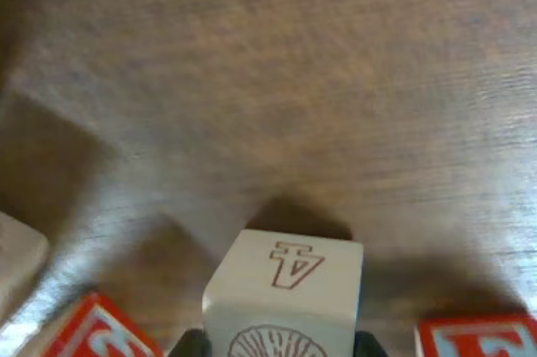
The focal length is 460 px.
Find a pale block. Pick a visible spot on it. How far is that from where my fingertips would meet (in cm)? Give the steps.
Where the fingertips would meet: at (276, 355), depth ~ 9.5 cm
Pale block: at (279, 299), depth ~ 9.0 cm
Ahead = object depth - fingertip depth = 9.0 - 9.5 = -0.5 cm
Right of the fingertips ~ 0.1 cm
Down from the fingertips ~ -1.3 cm
Total distance = sqrt(ahead**2 + right**2 + down**2) = sqrt((-0.5)**2 + 0.1**2 + (-1.3)**2) = 1.4 cm
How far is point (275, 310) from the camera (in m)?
0.09
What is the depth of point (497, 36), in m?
0.09
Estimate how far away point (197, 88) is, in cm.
10.5
